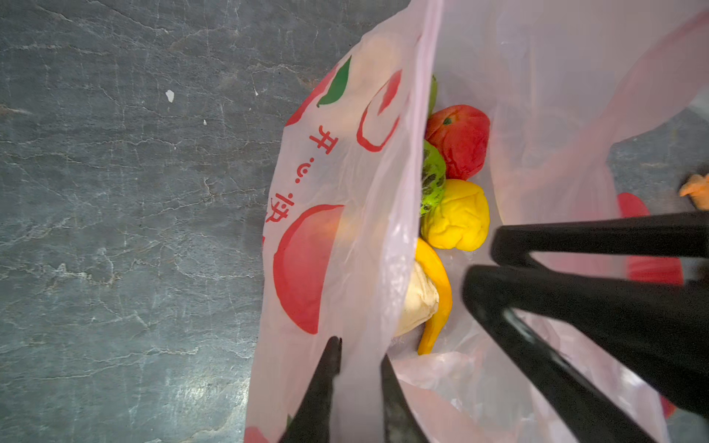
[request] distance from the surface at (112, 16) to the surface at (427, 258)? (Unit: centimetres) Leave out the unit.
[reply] 34
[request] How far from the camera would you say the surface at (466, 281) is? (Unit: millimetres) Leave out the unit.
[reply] 85
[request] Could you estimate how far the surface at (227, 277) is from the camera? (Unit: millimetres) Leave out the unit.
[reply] 214
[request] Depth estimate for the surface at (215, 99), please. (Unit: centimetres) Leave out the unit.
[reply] 23
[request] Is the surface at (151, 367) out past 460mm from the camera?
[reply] No.
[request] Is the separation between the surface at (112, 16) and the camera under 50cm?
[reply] Yes.
